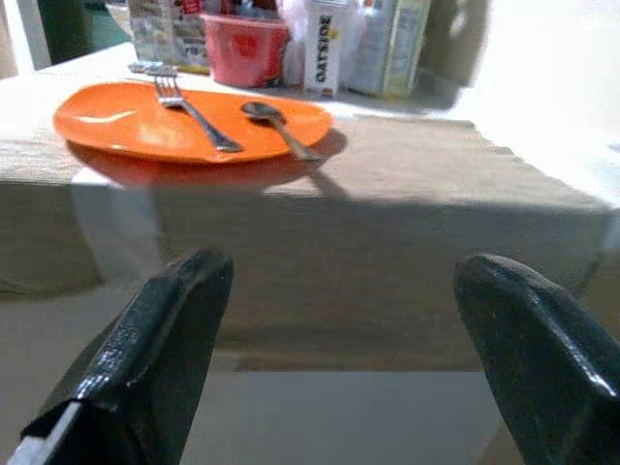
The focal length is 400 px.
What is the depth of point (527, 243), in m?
0.301
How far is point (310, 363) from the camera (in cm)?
37.6
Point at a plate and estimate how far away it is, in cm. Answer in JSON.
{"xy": [185, 117], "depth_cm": 36.5}
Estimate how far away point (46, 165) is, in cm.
25.6
